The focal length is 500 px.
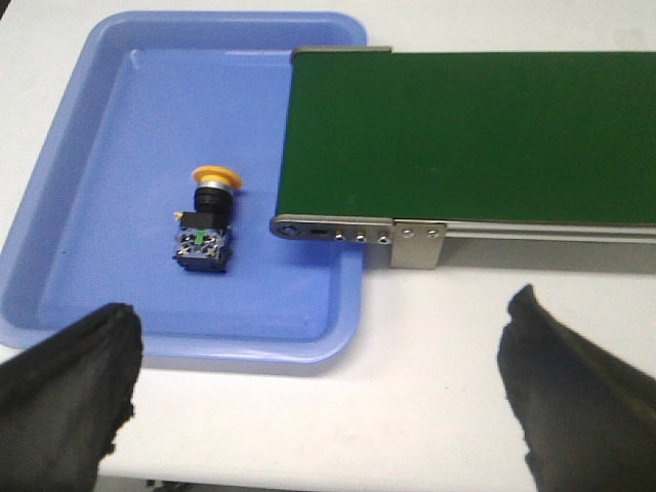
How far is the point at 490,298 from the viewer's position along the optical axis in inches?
14.10

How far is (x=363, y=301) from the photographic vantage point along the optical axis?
0.36 meters

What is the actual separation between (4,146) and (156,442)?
11.79 inches

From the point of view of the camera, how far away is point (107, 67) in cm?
47.1

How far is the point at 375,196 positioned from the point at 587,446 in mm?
250

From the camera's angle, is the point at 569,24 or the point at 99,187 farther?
the point at 569,24

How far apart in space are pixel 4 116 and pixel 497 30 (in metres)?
0.47

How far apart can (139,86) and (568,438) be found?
0.47 metres

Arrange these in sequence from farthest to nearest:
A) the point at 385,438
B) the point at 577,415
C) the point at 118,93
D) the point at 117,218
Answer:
the point at 118,93, the point at 117,218, the point at 385,438, the point at 577,415

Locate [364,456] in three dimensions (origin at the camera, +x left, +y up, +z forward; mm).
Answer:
(-22, -144, 312)

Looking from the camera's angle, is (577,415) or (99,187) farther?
(99,187)

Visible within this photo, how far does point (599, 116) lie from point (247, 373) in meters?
0.29

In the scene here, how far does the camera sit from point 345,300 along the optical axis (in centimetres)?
33.2

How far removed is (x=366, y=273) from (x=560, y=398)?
0.930 feet

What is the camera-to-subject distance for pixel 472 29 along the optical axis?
0.49 m

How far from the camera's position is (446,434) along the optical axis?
1.036 feet

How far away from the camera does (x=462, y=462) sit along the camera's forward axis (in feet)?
1.01

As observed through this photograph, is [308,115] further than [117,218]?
No

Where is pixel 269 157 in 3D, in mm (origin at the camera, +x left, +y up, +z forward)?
(51, 56, 425)

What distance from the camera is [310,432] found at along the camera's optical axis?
12.61 inches

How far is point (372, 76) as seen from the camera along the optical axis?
14.82 inches

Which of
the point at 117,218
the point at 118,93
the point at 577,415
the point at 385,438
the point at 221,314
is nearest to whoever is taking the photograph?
the point at 577,415

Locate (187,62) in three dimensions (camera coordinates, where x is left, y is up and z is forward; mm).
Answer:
(136, 155, 486)
